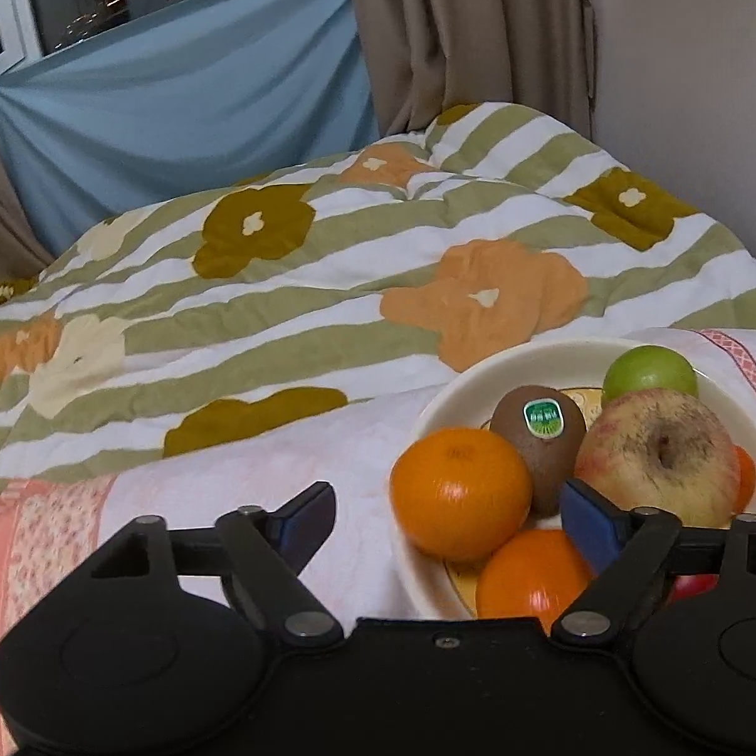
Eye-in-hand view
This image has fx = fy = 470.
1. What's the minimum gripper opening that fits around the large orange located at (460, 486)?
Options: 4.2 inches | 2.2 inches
2.2 inches
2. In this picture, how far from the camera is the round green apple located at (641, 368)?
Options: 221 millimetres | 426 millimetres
221 millimetres
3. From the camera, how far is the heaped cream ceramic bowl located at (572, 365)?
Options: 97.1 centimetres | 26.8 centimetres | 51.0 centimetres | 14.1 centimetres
26.8 centimetres
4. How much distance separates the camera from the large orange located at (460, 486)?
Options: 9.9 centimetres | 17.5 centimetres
17.5 centimetres
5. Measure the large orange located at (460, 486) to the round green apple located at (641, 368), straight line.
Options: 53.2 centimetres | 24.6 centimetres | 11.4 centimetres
11.4 centimetres
